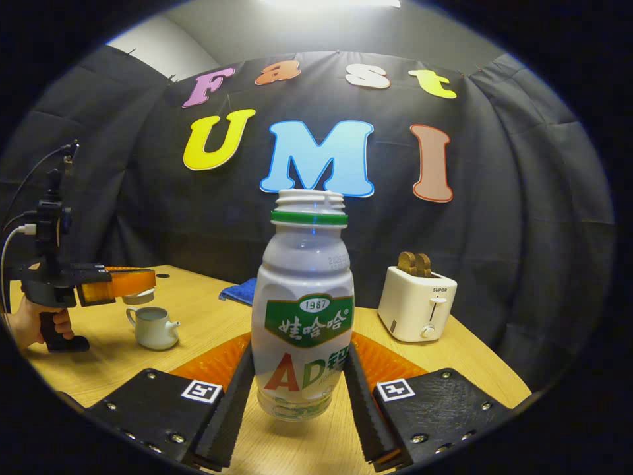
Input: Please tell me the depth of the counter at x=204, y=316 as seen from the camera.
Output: I'd estimate 15.2 inches.
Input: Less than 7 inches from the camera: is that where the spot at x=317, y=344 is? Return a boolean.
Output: True
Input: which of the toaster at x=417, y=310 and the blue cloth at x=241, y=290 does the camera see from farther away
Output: the blue cloth
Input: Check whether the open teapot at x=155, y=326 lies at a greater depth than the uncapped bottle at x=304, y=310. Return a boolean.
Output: True
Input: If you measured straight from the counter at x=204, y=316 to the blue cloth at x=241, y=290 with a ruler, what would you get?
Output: About 5.8 inches, straight-line.
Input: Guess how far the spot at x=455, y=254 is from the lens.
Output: The spot at x=455, y=254 sits about 21.2 inches away.
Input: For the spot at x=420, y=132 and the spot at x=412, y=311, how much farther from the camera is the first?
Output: It's 7.1 inches deeper.
